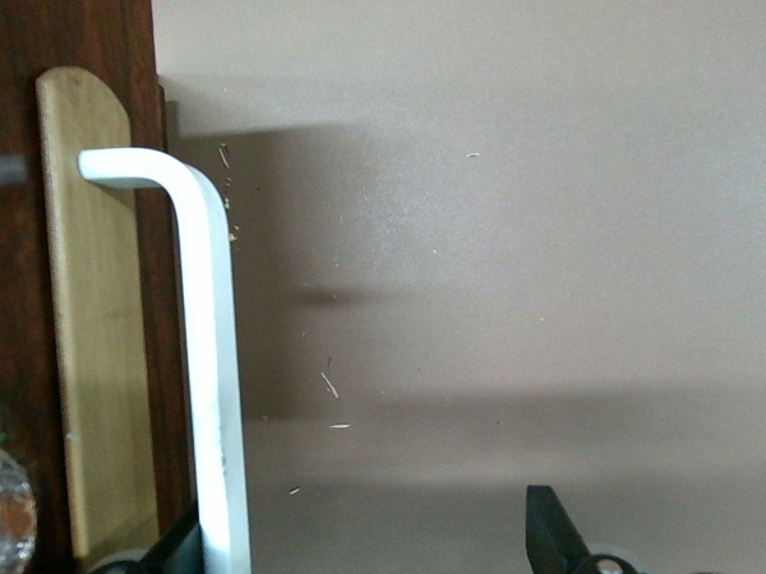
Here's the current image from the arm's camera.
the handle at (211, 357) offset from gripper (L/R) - left 39 millimetres
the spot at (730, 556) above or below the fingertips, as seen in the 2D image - below
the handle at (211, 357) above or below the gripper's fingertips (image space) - above
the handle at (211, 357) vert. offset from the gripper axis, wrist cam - up 54 millimetres
